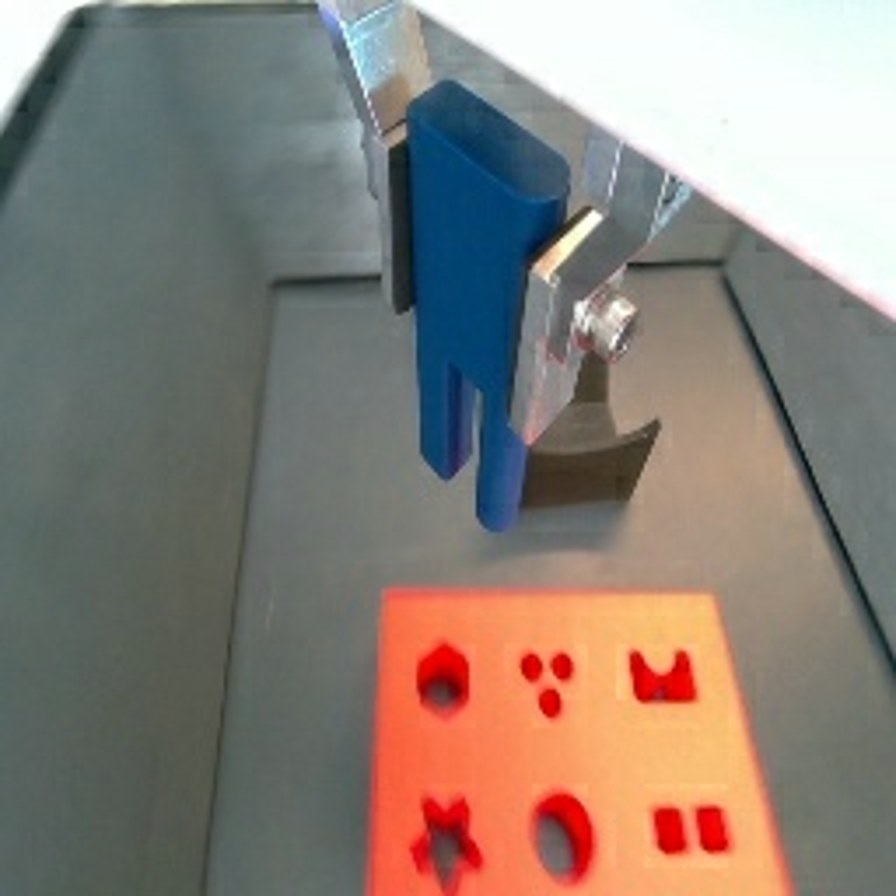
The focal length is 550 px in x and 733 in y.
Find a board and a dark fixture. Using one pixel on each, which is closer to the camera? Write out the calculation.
Board: at (561, 743), depth ≈ 33.1 cm
Dark fixture: at (596, 463), depth ≈ 43.5 cm
Depths: 33.1 < 43.5
Closer: board
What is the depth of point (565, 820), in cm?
33.8
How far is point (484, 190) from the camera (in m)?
0.115
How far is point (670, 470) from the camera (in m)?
0.487
